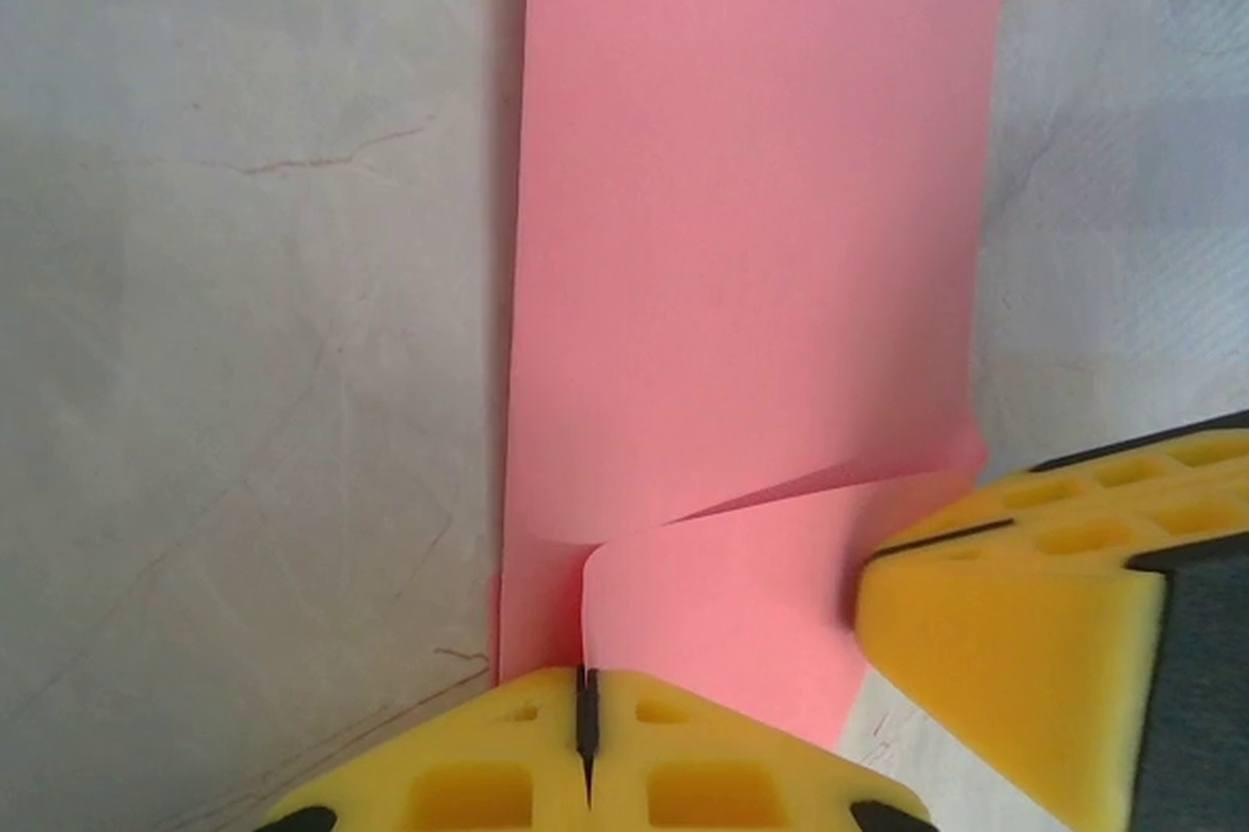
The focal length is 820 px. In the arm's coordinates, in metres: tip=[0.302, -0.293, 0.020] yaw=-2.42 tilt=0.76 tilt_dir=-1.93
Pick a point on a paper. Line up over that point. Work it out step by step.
Paper: pixel (752, 154)
Where the gripper would land: (571, 707)
Offset right in the image ≈ 0.028 m
Offset up in the image ≈ 0.065 m
Image right, in the arm's axes = (cos(yaw), sin(yaw)) = (cos(-2.42), sin(-2.42)) = (-0.751, -0.661)
Image up, in the arm's axes = (-sin(yaw), cos(yaw)) = (0.661, -0.751)
Move = offset right * image right + offset up * image up = 0.028 * (-0.751, -0.661) + 0.065 * (0.661, -0.751) = (0.022, -0.067) m
Goal = tip + move = (0.302, -0.293) + (0.022, -0.067) = (0.324, -0.360) m
Length of the move = sqrt(0.022^2 + (-0.067)^2) = 0.071 m
Lined up already (within 0.02 m)? 0.071 >= 0.02, so no
